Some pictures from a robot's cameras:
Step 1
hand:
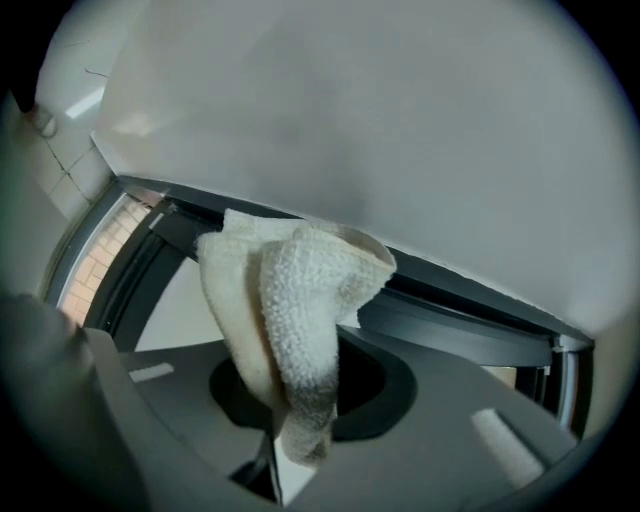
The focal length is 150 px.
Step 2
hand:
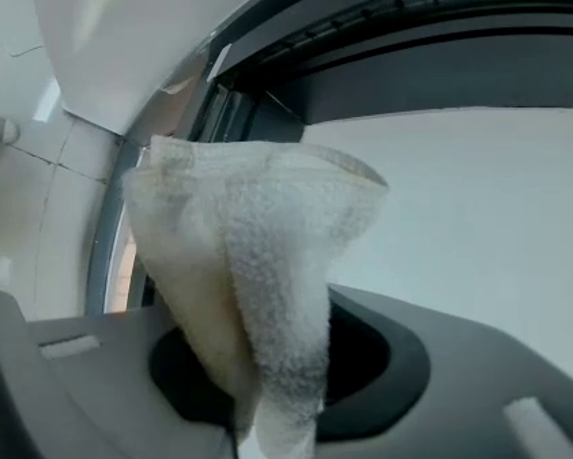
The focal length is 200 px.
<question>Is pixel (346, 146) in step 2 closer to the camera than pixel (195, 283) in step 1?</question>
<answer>Yes.</answer>
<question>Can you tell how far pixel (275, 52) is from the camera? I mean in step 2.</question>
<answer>9.5 cm.</answer>
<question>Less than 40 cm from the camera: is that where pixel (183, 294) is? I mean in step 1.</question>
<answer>Yes.</answer>
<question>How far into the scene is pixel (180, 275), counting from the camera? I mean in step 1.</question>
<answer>20.3 cm.</answer>
